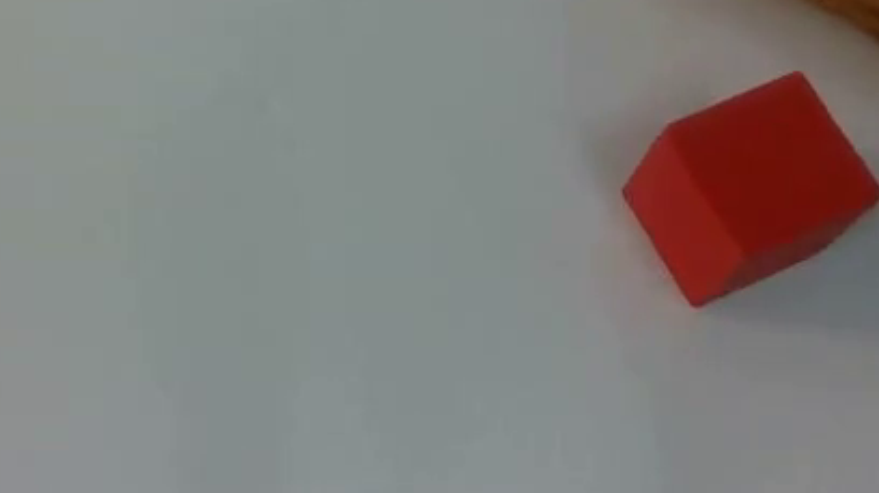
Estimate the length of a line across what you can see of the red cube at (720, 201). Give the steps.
True span ≈ 6.6 cm
Edges: (652, 243), (840, 129)
Span in pixels = √((840 - 652)² + (243 - 129)²) = 220 px
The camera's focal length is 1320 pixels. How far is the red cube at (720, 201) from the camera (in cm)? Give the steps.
Depth = focal length × true span / span in pixels = 1320 × 6.6 / 220 = 39.6 cm
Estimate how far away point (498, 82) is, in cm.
45.8
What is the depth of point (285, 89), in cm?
45.2
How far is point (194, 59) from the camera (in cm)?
45.5
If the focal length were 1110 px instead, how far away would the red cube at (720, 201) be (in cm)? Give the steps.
Depth = focal length × true span / span in pixels = 1110 × 6.6 / 220 = 33.3 cm
